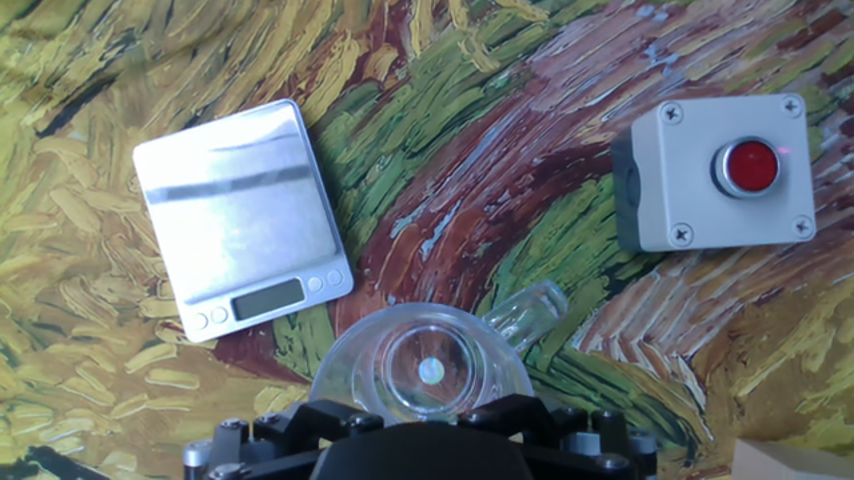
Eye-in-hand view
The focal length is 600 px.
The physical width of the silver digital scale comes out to 0.104 meters.
